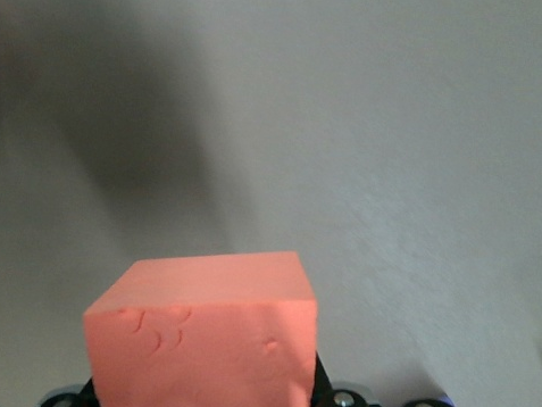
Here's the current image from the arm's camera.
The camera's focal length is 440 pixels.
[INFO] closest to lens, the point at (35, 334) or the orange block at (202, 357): The orange block at (202, 357)
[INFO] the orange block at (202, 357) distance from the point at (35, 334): 0.25m
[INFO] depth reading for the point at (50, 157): 0.28m
